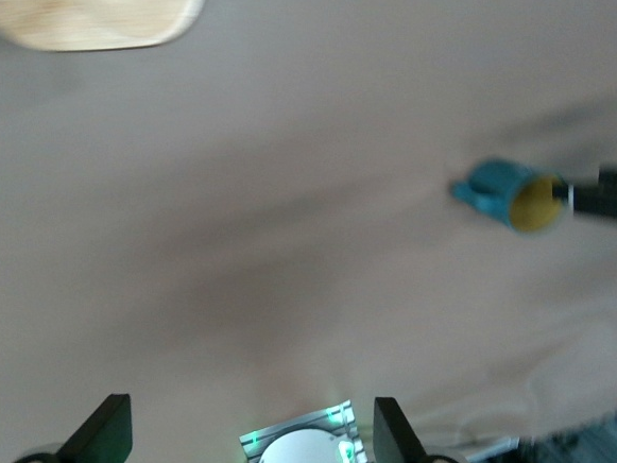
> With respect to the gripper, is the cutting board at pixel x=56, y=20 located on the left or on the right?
left
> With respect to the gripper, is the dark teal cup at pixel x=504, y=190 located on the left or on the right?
right
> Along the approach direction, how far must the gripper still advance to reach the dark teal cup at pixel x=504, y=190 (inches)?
13.1 inches
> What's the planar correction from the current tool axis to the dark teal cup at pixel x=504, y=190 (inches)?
right 10.9 inches, then up 4.0 inches
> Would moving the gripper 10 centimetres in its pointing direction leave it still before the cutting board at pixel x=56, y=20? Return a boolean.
true
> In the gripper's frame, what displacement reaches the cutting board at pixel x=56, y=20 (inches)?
left 8.5 inches, then up 10.6 inches, then forward 10.6 inches
